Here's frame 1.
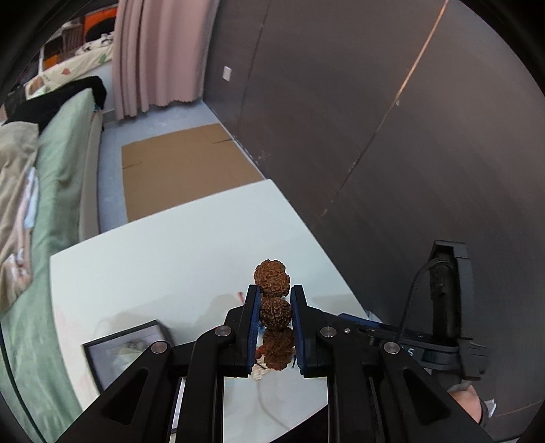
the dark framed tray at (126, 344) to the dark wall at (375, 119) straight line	0.71m.
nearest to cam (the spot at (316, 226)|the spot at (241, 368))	The spot at (241, 368).
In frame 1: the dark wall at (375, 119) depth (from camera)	0.47m.
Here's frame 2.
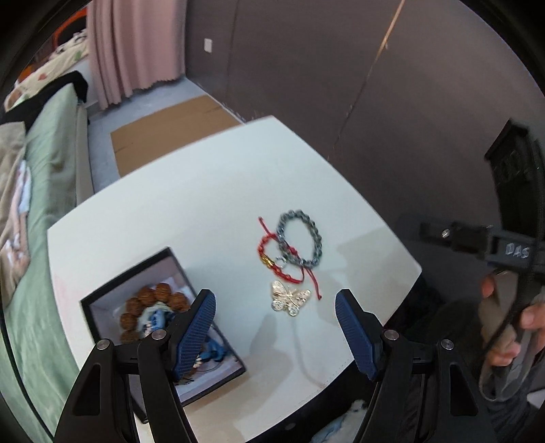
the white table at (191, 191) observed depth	0.25m.
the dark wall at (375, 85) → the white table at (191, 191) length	0.56m.
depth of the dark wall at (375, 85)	0.42m.
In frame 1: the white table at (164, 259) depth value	0.26m.
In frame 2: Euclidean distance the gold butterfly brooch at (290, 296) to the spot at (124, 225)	0.22m.
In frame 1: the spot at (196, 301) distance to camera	0.25m.
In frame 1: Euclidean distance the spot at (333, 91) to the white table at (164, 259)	0.66m.
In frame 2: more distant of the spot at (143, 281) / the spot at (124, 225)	The spot at (124, 225).
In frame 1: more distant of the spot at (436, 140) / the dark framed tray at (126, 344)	The spot at (436, 140).
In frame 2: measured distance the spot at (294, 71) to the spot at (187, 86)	1.06m.
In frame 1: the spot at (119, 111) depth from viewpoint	0.96m.
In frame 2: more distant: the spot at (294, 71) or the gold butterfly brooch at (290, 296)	The spot at (294, 71).
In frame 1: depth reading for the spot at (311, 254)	0.32m.
